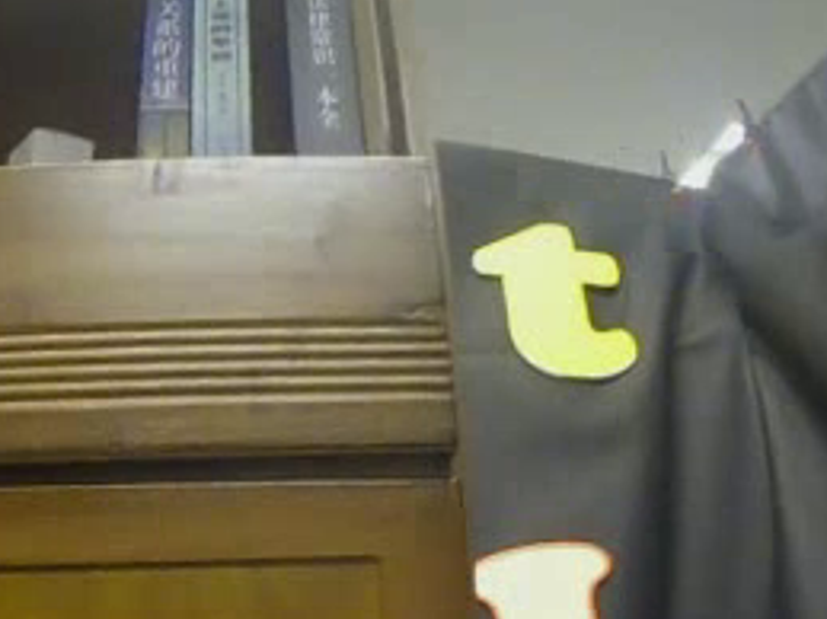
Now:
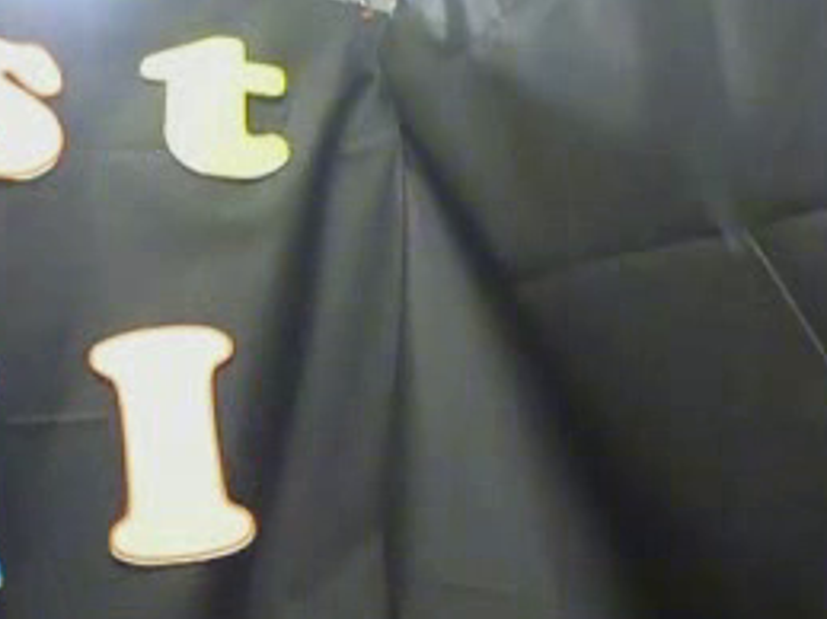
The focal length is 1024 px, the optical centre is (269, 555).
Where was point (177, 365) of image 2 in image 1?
[553, 584]
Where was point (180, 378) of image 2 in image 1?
[557, 597]
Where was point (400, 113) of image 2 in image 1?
[737, 296]
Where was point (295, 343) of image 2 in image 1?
[665, 552]
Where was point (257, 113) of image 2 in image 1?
[597, 305]
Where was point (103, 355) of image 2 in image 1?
[482, 578]
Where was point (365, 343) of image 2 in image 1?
[735, 547]
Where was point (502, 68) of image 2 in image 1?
out of view
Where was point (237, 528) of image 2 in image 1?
out of view
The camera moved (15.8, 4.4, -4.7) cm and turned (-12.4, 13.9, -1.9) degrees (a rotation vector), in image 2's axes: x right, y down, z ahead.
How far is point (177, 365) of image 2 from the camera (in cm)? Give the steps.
Same point in image 1: (553, 584)
Lens distortion: too large to triangulate
Estimated depth ≈ 120.6 cm
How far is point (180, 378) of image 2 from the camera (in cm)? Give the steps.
Same point in image 1: (557, 597)
Lens distortion: too large to triangulate
Estimated depth ≈ 120.7 cm
